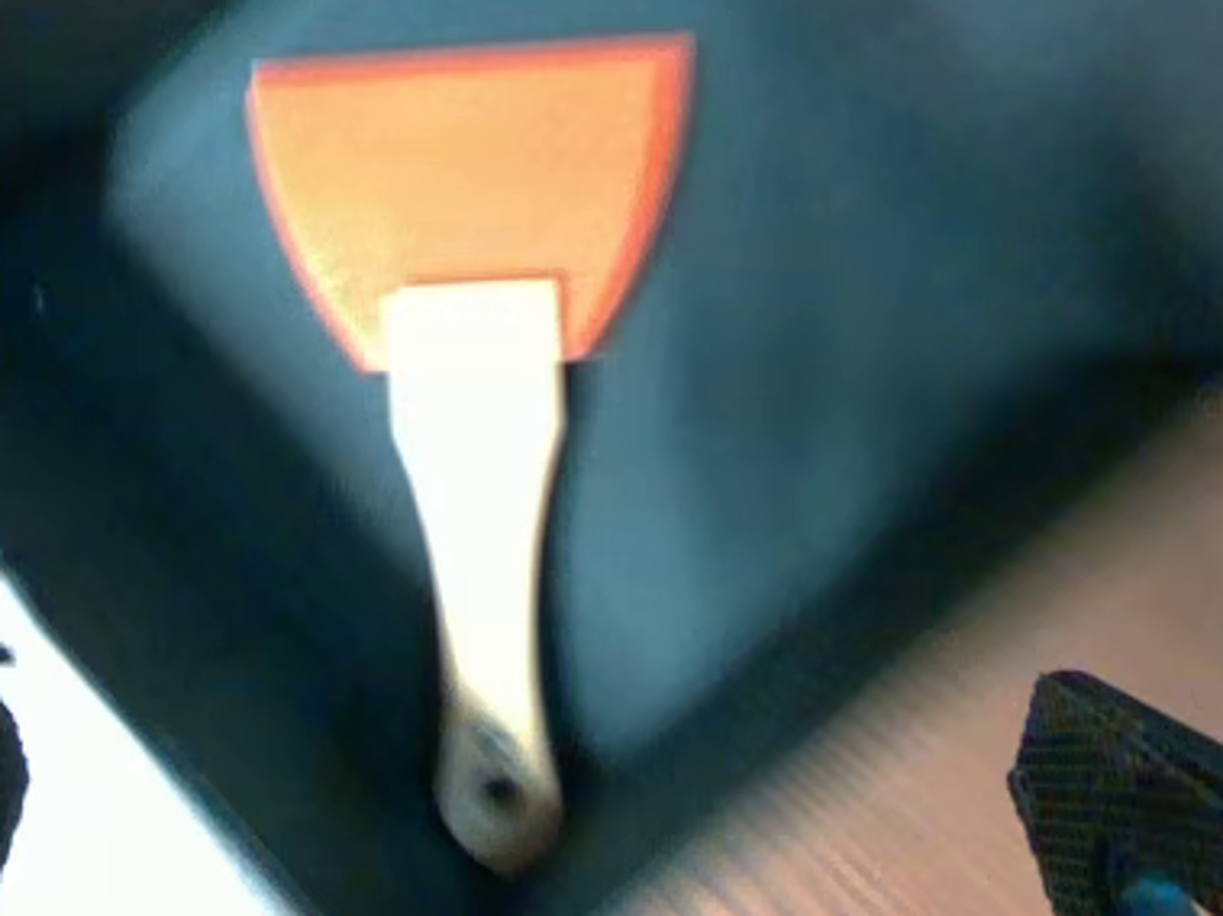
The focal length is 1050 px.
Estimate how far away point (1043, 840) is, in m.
0.091
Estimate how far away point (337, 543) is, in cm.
26.0
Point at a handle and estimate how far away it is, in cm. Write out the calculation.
Location: (472, 333)
Opposite edges: (471, 286), (489, 866)
Size in pixels = √((489 - 471)² + (866 - 286)²) = 580 px
Physical size ≈ 13.5 cm
Depth = focal length × physical size / size in pixels = 1050 × 13.5 / 580 = 24.4 cm
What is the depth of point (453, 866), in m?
0.235
